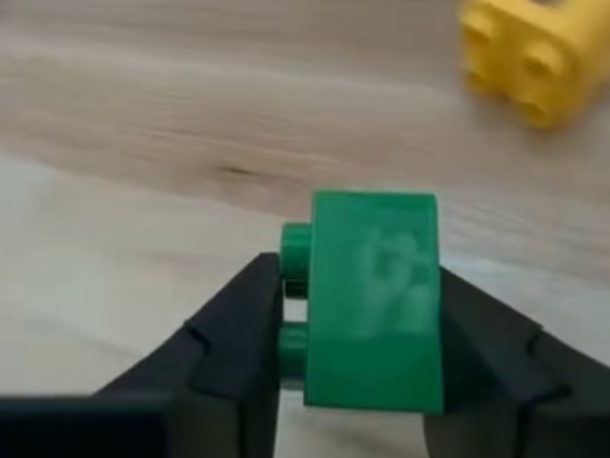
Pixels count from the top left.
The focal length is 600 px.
Q1. If the small yellow brick at [545, 28] slid steadily rightward across the picture while the small green brick at [371, 300] stayed put, would their side-to-side gap shrink at first?
A1. No

Q2. If you removed whichever of the small yellow brick at [545, 28] or the small green brick at [371, 300] is further right in the image, which would remain?
A2. The small green brick

